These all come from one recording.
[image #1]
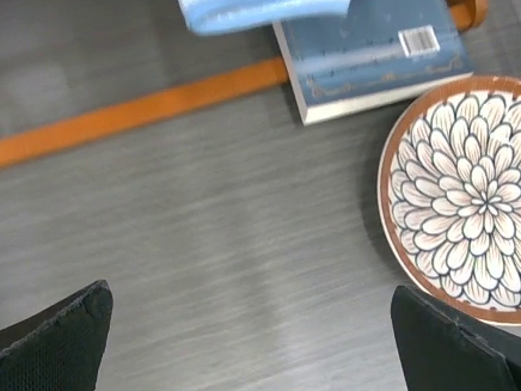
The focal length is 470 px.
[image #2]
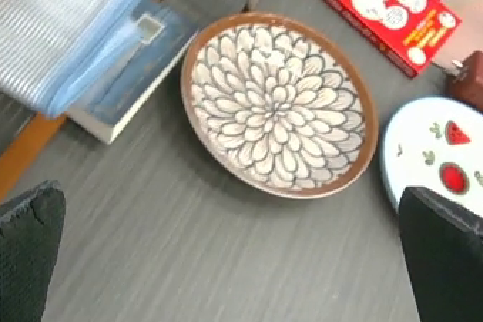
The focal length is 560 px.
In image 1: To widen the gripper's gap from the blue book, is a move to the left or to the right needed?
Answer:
left
